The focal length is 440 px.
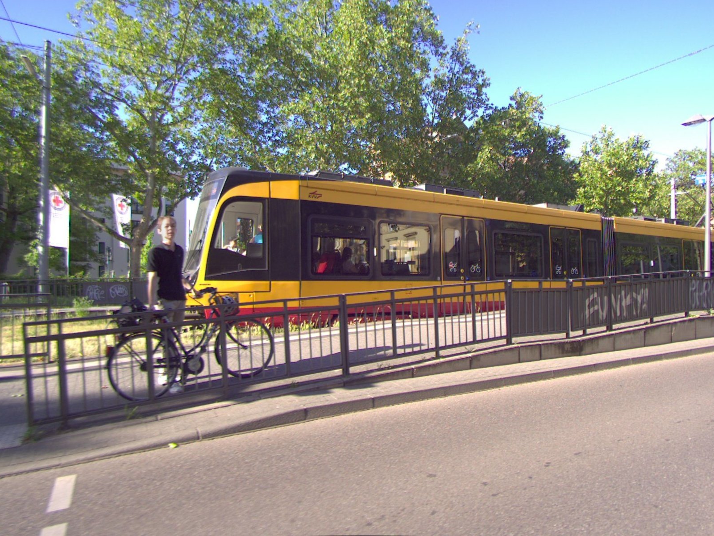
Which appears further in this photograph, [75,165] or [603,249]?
[75,165]

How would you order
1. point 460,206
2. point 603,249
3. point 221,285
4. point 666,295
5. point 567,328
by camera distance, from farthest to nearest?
point 603,249 > point 460,206 > point 666,295 > point 221,285 > point 567,328

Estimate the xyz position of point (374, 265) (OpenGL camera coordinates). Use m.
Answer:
(0.41, 0.06, -10.20)

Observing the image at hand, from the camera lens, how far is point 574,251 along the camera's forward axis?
1319 cm

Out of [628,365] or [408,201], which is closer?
[628,365]

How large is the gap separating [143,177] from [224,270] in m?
22.1

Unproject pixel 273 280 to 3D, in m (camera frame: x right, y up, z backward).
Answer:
(-1.64, -0.24, -8.71)

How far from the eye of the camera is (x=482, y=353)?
6.24 metres

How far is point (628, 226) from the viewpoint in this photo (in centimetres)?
1508

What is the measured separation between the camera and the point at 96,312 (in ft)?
40.8

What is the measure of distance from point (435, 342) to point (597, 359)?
280 cm

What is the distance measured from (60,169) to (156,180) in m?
5.76

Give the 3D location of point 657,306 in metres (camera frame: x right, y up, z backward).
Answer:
(6.19, -0.76, -8.91)

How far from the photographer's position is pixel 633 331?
8.16m

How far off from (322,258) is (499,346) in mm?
4260

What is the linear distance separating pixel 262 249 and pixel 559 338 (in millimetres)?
5578

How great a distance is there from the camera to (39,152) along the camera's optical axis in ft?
78.1

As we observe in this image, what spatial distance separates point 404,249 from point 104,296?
11.0 m

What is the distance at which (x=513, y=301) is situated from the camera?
269 inches

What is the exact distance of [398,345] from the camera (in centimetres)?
667

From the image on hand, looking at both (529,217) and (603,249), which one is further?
(603,249)

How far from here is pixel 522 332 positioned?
268 inches

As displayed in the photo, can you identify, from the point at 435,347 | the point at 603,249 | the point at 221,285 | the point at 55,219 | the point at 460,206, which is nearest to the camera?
the point at 435,347
